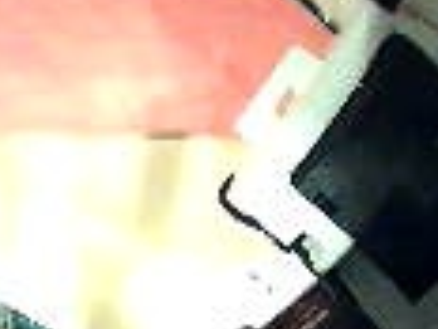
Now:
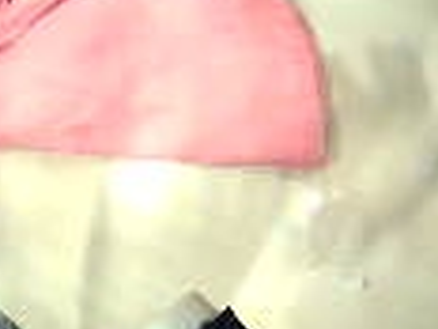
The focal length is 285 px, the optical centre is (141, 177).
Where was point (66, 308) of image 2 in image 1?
[87, 277]
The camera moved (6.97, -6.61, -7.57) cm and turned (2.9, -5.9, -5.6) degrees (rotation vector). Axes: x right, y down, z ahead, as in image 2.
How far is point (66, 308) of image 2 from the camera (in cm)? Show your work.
In image 1: (87, 277)
Lens distortion: too large to triangulate
Estimated depth ≈ 38.9 cm
